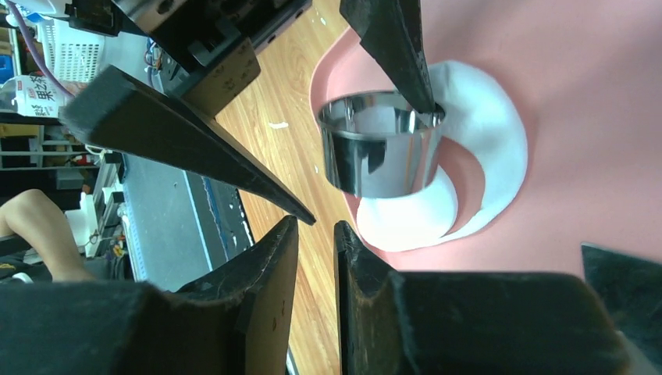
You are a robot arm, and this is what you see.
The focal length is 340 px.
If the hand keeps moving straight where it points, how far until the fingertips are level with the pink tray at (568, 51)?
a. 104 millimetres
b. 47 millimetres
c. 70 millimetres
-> c
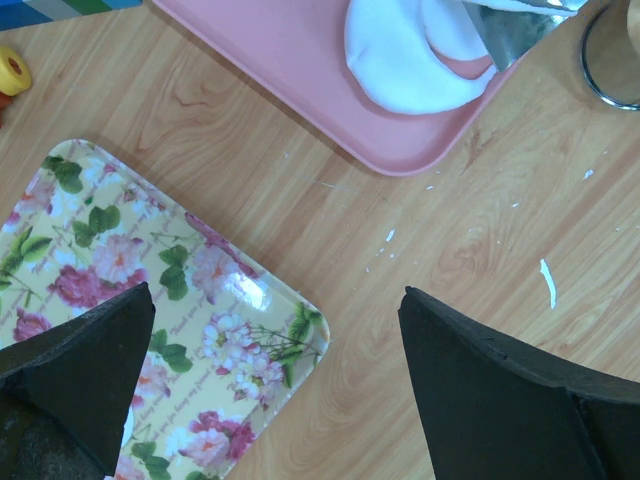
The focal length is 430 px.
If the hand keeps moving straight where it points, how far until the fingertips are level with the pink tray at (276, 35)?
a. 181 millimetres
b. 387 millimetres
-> a
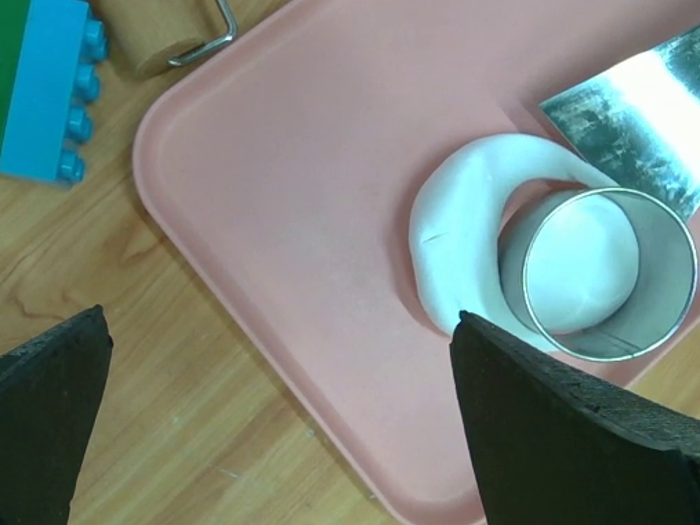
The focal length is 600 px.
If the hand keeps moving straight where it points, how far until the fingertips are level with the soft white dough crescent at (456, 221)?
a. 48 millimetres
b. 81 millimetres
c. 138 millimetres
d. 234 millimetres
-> b
